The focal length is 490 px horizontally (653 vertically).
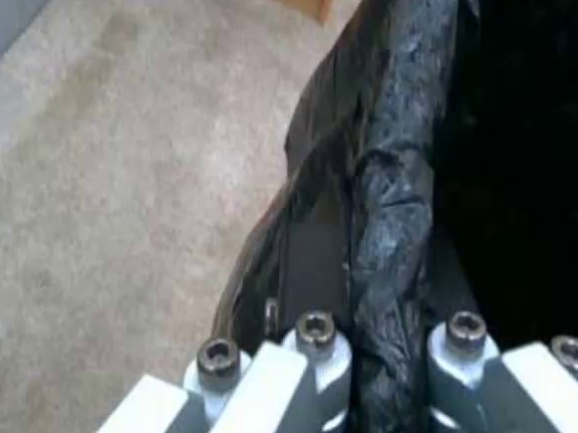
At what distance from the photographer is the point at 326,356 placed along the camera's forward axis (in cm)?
8.6

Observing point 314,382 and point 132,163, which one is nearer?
point 314,382

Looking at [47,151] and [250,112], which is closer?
[47,151]

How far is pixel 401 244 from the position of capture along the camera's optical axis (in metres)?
0.094

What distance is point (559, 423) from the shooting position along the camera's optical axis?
0.213ft

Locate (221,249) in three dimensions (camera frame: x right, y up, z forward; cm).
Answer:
(-7.4, -2.8, 55.0)

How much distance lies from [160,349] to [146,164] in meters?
0.192

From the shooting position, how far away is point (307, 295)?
9.8 centimetres

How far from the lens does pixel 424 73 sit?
0.346 ft

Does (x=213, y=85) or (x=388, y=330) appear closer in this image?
(x=388, y=330)

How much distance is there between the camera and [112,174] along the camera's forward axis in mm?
564

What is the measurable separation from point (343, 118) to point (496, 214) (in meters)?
0.127

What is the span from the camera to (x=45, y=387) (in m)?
0.416

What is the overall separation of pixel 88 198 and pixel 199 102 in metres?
0.202

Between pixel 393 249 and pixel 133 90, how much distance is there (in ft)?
2.028

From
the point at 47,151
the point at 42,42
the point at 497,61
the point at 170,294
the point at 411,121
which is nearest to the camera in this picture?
the point at 411,121

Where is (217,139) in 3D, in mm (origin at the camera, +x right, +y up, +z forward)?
(-92, 76, 650)

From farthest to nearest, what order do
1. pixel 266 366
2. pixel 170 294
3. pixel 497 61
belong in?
pixel 170 294
pixel 497 61
pixel 266 366

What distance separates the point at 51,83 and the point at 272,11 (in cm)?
40.7

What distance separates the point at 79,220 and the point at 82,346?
11.6 centimetres

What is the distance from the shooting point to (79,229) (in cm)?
51.1

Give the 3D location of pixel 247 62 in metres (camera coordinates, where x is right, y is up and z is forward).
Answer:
(-0.063, 0.182, 0.772)

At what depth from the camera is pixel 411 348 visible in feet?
0.288
